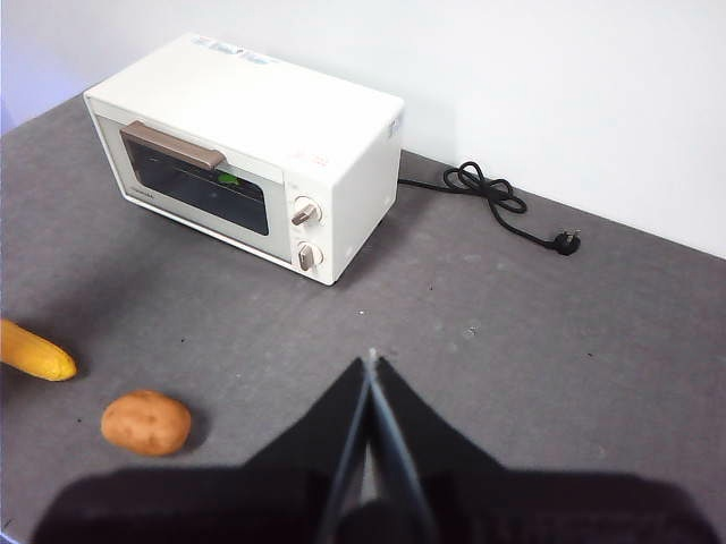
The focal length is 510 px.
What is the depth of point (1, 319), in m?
0.613
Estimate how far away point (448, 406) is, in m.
0.616
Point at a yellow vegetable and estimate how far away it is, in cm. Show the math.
Location: (26, 351)
Endpoints: (26, 371), (42, 338)
Span in pixels = √((42 - 26)² + (371 - 338)²) = 37 px
Actual span ≈ 4.0 cm
Distance from the camera = focal length · actual span / span in pixels = 510 · 4.0 / 37 = 55.1 cm
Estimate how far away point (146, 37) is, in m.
1.017
